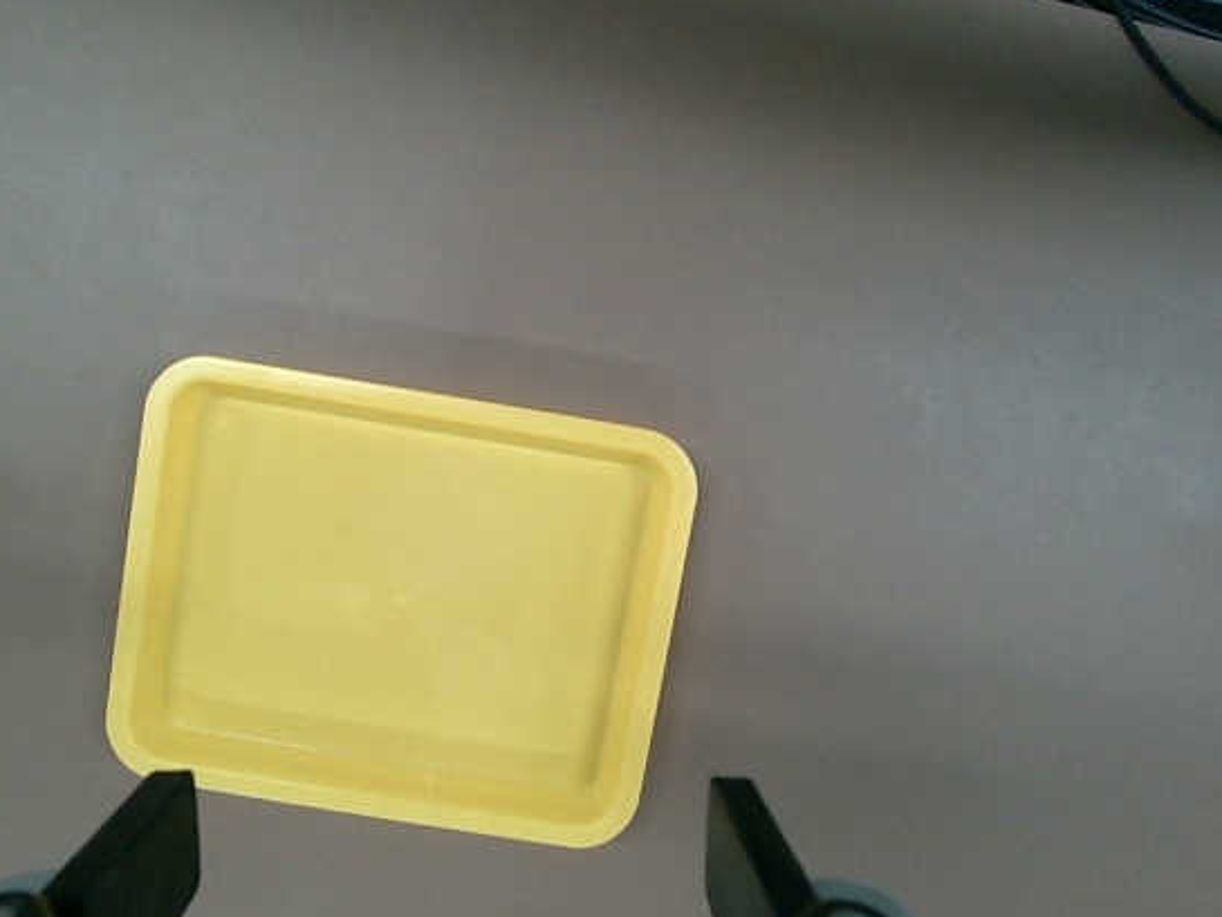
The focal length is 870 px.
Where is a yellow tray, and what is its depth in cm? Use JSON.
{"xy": [402, 597], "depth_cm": 55.1}
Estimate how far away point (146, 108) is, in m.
0.525
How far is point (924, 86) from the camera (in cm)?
52.4
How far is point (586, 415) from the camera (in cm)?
54.2
